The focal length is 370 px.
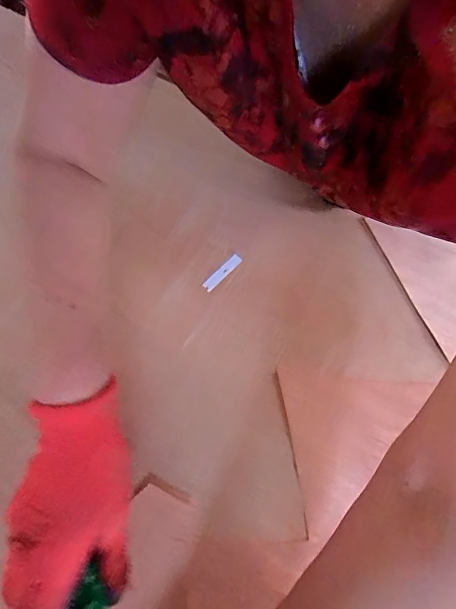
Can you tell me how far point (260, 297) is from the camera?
438 millimetres

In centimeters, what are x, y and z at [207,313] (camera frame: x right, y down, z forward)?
(-2.3, 1.0, 42.6)

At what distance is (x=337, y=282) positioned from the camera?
1.482ft

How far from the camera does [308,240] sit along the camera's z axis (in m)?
0.488

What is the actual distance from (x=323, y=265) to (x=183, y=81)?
272 millimetres

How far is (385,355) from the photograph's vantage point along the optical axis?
0.403 metres

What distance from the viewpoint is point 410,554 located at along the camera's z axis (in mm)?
212

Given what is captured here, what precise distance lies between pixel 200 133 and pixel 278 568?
535 millimetres

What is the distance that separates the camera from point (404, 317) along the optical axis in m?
0.425

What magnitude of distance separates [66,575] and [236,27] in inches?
14.35

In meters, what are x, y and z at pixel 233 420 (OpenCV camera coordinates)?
(0.006, 0.116, 0.370)

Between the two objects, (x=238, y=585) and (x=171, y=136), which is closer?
(x=238, y=585)

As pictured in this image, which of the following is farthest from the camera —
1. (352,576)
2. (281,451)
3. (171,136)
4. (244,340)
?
(171,136)

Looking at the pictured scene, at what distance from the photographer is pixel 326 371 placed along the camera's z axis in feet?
1.299

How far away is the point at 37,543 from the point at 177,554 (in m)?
0.130

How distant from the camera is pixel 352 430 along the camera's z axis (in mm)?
363

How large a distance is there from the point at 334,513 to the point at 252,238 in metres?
0.316

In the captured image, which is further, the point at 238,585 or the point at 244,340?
the point at 244,340

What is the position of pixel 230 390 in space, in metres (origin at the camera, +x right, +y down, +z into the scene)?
(0.003, 0.088, 0.384)

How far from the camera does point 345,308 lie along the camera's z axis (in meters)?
0.437

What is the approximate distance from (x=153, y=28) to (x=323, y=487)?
1.267 ft

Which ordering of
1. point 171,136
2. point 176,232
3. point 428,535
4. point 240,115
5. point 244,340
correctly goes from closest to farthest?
point 428,535, point 240,115, point 244,340, point 176,232, point 171,136

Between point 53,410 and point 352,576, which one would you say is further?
point 53,410
